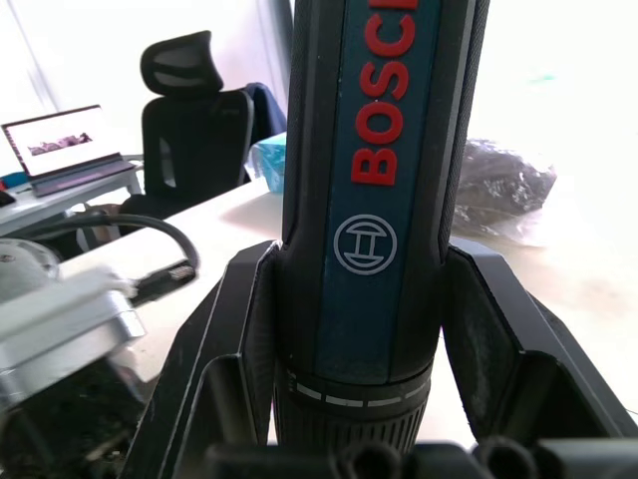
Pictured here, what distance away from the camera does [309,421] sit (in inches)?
3.35

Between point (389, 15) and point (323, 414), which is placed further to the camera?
point (323, 414)

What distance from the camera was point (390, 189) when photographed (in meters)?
0.068

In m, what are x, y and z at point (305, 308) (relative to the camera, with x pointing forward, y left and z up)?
(0.077, 0.003, -0.014)

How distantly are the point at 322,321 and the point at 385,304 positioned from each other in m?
0.013

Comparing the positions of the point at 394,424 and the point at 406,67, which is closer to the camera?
the point at 406,67

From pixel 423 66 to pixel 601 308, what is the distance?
0.299m

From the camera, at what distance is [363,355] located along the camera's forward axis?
0.254 feet

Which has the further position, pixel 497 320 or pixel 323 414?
pixel 323 414

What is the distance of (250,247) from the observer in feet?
0.287

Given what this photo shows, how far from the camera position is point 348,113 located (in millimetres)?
66

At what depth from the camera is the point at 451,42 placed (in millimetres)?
63

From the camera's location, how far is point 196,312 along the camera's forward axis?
0.220 feet

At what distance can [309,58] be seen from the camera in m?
0.067

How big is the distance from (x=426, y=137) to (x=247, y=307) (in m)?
0.042

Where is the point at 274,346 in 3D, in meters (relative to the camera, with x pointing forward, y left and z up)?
(0.084, 0.009, -0.024)

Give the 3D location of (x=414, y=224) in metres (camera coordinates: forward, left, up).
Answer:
(0.070, -0.017, 0.002)

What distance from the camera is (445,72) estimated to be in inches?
2.50

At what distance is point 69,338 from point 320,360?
93 millimetres

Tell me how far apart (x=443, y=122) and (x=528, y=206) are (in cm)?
34.0

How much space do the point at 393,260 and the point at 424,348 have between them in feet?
0.071
